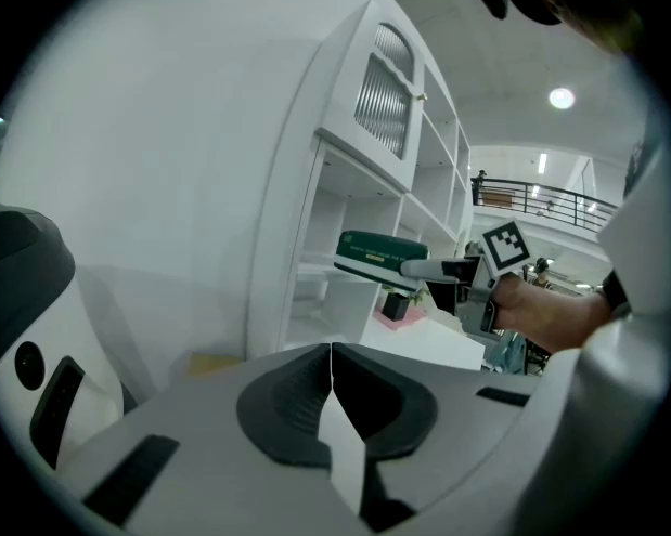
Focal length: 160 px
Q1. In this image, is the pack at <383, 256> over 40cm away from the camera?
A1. No

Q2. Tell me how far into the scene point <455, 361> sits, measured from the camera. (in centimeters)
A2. 51.9cm

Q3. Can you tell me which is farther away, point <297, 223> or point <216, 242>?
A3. Point <216, 242>

